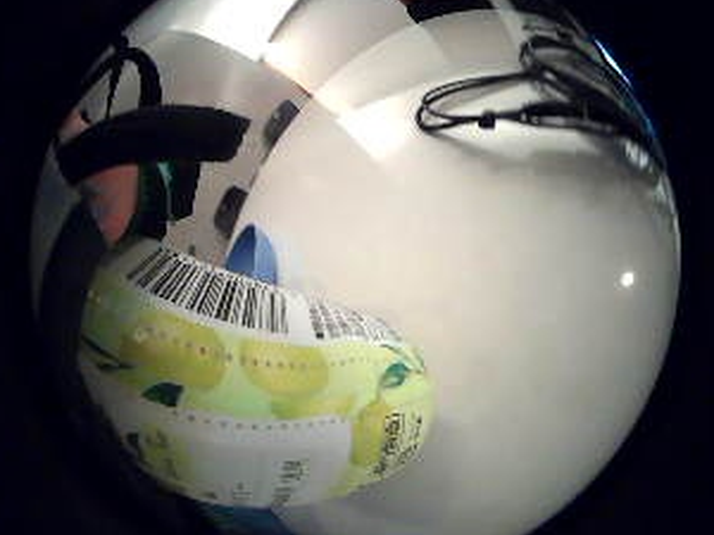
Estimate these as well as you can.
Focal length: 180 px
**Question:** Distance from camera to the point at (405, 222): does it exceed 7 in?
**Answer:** No

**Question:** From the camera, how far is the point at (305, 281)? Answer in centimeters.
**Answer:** Approx. 14.1 cm

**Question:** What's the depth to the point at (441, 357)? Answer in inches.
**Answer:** Approx. 2.7 in

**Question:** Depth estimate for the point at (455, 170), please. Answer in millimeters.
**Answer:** Approx. 86 mm

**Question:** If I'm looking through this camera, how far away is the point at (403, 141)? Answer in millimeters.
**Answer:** Approx. 117 mm

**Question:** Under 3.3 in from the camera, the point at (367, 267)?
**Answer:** No

